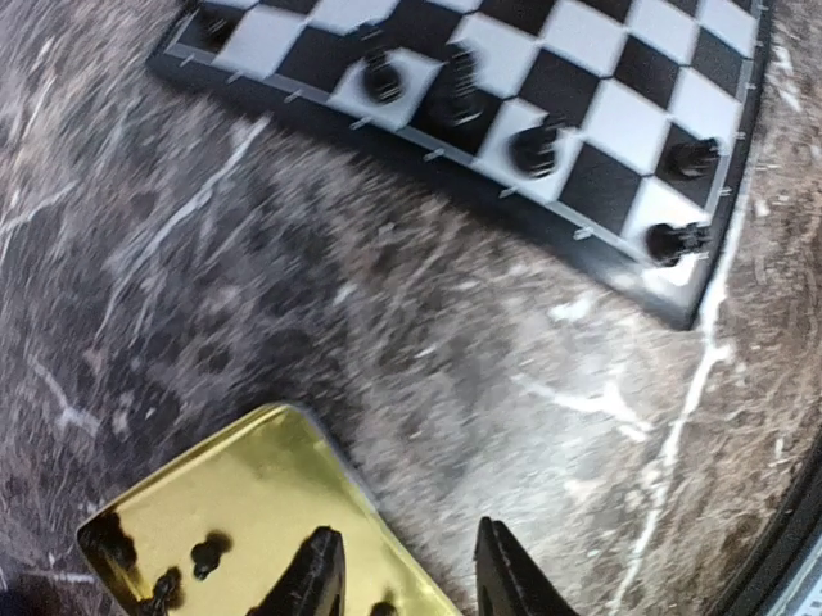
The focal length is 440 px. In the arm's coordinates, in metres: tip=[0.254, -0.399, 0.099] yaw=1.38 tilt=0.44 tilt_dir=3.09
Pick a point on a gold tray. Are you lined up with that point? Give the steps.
Gold tray: pixel (266, 481)
Where the gripper would land: (422, 442)
Offset right in the picture: about -0.070 m
Offset up in the picture: about -0.021 m
Picture right, in the arm's axes = (cos(yaw), sin(yaw)) = (cos(1.38), sin(1.38)) = (0.190, 0.982)
Picture up, in the arm's axes = (-sin(yaw), cos(yaw)) = (-0.982, 0.190)
Move = offset right * picture right + offset up * picture up = -0.070 * (0.190, 0.982) + (-0.021) * (-0.982, 0.190) = (0.007, -0.073) m
Target = tip + move = (0.254, -0.399) + (0.007, -0.073) = (0.261, -0.472) m
Distance to move = sqrt(0.007^2 + (-0.073)^2) = 0.073 m
Lined up (within 0.02 m)? 0.073 >= 0.02, so no
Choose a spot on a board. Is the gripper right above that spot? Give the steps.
Board: pixel (644, 77)
Where the gripper would land: (422, 442)
Offset right in the picture: about 0.100 m
Offset up in the picture: about 0.152 m
Picture right, in the arm's axes = (cos(yaw), sin(yaw)) = (cos(1.38), sin(1.38)) = (0.190, 0.982)
Picture up, in the arm's axes = (-sin(yaw), cos(yaw)) = (-0.982, 0.190)
Move = offset right * picture right + offset up * picture up = 0.100 * (0.190, 0.982) + 0.152 * (-0.982, 0.190) = (-0.130, 0.127) m
Target = tip + move = (0.254, -0.399) + (-0.130, 0.127) = (0.124, -0.272) m
Distance to move = sqrt((-0.130)^2 + 0.127^2) = 0.182 m
Lined up (within 0.02 m)? 0.182 >= 0.02, so no
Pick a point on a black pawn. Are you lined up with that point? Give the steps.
Black pawn: pixel (691, 159)
Where the gripper would land: (422, 442)
Offset right in the picture: about 0.113 m
Offset up in the picture: about 0.112 m
Picture right, in the arm's axes = (cos(yaw), sin(yaw)) = (cos(1.38), sin(1.38)) = (0.190, 0.982)
Picture up, in the arm's axes = (-sin(yaw), cos(yaw)) = (-0.982, 0.190)
Move = offset right * picture right + offset up * picture up = 0.113 * (0.190, 0.982) + 0.112 * (-0.982, 0.190) = (-0.089, 0.132) m
Target = tip + move = (0.254, -0.399) + (-0.089, 0.132) = (0.165, -0.267) m
Distance to move = sqrt((-0.089)^2 + 0.132^2) = 0.159 m
Lined up (within 0.02 m)? 0.159 >= 0.02, so no
